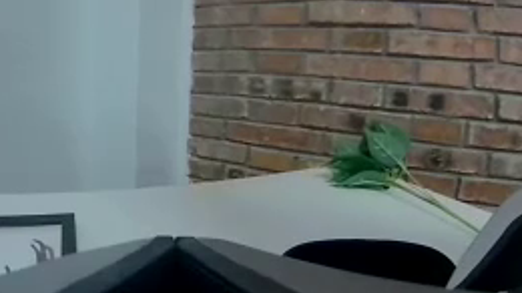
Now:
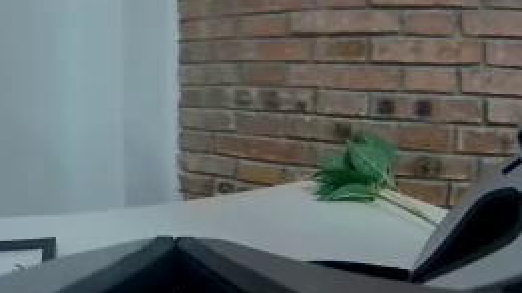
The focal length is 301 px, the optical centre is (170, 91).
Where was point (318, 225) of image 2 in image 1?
[332, 212]
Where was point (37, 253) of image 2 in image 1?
[55, 230]
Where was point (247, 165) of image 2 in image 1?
[259, 152]
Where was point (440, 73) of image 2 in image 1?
[455, 67]
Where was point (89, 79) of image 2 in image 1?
[103, 61]
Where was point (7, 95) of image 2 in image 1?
[21, 73]
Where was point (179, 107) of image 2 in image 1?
[192, 92]
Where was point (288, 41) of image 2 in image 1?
[304, 29]
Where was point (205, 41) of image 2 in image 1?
[221, 27]
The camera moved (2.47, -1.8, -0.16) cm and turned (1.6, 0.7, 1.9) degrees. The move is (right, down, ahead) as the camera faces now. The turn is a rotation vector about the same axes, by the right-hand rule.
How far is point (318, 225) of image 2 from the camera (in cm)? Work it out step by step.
In image 1: (332, 212)
Lens distortion: too large to triangulate
Estimated depth ≈ 38.3 cm
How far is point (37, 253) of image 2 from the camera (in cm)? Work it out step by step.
In image 1: (55, 230)
Lens distortion: too large to triangulate
Estimated depth ≈ 30.7 cm
